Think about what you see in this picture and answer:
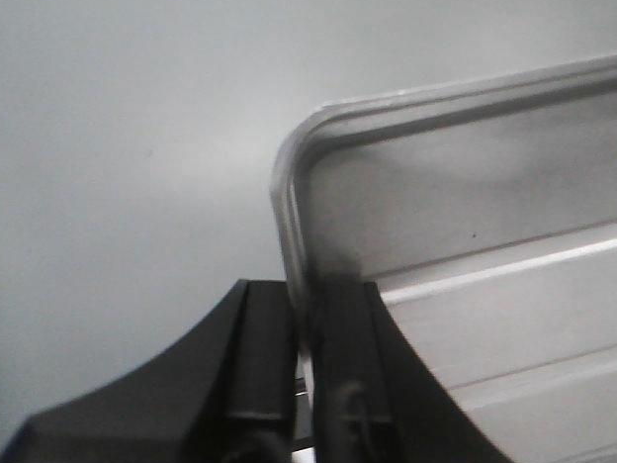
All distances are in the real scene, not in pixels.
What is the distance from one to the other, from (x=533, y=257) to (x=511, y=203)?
21 mm

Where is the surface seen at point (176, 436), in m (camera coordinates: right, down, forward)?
(-0.015, 0.024, 0.058)

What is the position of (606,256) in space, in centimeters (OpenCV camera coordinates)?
(10.2, 0.8, 17.1)

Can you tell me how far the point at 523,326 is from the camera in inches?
6.87

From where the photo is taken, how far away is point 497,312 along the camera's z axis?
16.9cm

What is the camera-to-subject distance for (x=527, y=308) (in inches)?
6.69

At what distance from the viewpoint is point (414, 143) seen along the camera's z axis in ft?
0.483

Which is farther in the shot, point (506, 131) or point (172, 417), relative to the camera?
point (506, 131)

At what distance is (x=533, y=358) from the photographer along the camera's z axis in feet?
0.585

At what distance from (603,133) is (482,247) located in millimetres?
54

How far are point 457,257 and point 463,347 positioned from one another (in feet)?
0.112

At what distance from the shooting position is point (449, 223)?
0.157 metres

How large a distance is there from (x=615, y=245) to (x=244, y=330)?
139mm

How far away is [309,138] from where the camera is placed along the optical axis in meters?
0.131

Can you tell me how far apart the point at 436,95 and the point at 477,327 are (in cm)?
8.0

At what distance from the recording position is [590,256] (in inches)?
6.70

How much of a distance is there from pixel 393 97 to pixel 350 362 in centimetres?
7.9

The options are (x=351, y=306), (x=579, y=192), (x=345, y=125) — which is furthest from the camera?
(x=579, y=192)

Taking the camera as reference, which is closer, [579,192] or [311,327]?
[311,327]

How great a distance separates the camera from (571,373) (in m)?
0.180

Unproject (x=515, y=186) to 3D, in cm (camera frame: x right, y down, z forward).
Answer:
(6.7, -1.5, 15.9)

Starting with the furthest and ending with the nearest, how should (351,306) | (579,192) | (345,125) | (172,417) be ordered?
(579,192), (345,125), (351,306), (172,417)

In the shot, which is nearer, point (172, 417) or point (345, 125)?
point (172, 417)
